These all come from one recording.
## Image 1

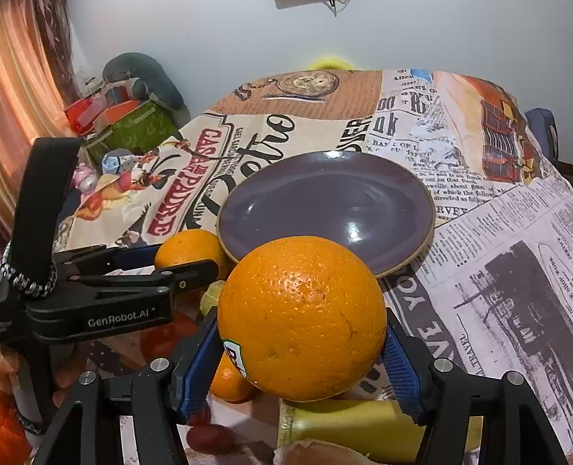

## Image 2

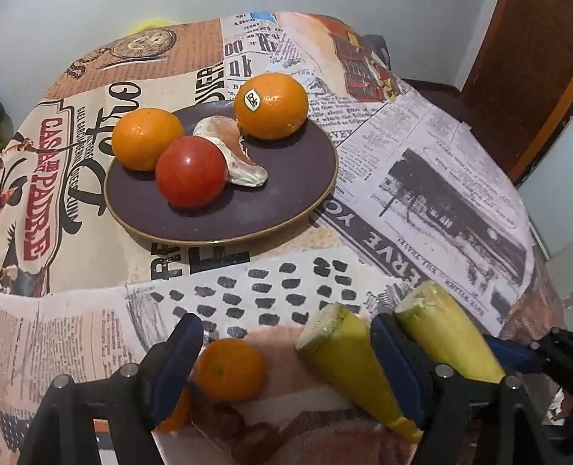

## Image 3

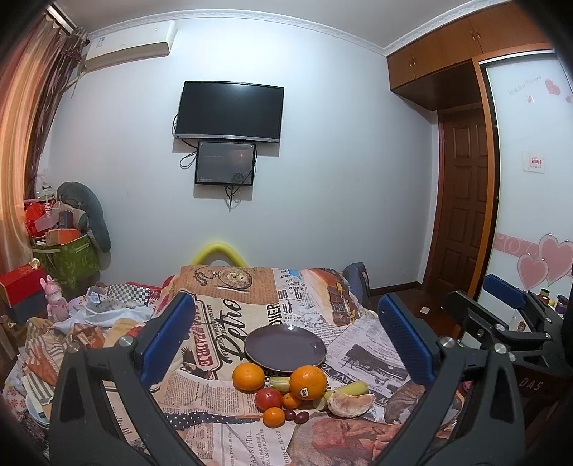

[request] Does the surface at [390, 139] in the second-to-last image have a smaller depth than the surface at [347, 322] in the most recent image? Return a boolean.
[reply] true
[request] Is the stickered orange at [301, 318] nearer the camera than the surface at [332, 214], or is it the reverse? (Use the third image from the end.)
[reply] the stickered orange at [301, 318]
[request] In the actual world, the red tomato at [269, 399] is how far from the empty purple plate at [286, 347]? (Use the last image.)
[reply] 195 mm
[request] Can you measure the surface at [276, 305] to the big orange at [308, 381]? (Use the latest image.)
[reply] 396 mm
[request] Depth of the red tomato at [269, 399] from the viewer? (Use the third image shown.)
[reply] 297 mm
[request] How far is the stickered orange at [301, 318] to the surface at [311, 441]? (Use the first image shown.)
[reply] 56 mm
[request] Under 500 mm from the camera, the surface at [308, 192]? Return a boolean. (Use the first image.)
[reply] true
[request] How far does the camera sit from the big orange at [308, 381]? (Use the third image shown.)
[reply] 304 mm
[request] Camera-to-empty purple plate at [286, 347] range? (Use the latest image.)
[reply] 490 mm
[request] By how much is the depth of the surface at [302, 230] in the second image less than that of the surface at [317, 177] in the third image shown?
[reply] 1446 mm
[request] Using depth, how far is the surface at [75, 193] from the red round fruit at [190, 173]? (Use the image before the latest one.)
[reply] 148 mm
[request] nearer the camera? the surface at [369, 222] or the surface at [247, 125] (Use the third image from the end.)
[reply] the surface at [369, 222]
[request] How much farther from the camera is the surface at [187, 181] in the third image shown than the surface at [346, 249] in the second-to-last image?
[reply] 1203 mm
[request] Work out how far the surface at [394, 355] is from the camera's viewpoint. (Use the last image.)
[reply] 452 mm
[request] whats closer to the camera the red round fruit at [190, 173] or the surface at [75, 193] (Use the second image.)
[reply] the red round fruit at [190, 173]
